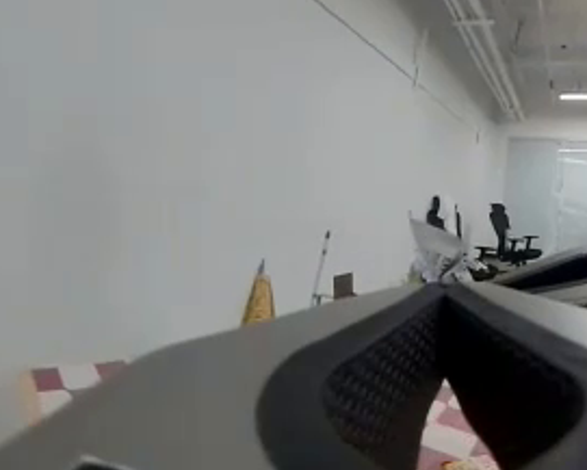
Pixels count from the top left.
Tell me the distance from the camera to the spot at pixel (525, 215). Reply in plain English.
3.64 metres from the camera.
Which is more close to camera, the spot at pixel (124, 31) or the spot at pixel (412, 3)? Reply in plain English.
The spot at pixel (124, 31), I think.
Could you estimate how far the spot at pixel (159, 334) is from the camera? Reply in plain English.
Maybe 1.37 metres.
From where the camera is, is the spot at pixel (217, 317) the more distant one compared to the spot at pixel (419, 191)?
No
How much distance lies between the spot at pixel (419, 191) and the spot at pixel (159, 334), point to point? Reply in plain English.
2.06 metres
